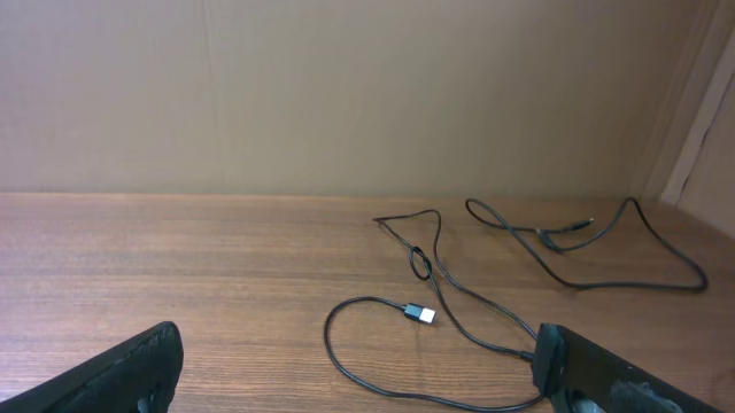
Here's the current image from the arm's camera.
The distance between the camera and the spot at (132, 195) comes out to 622 millimeters.
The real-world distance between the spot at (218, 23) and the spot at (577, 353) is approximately 598 millimeters.
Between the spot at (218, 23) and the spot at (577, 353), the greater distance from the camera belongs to the spot at (218, 23).
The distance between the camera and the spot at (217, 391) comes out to 290 millimeters.
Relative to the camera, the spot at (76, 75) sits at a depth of 561 millimeters.
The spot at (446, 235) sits 521 millimeters from the camera.
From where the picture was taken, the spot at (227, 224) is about 537 millimeters away.
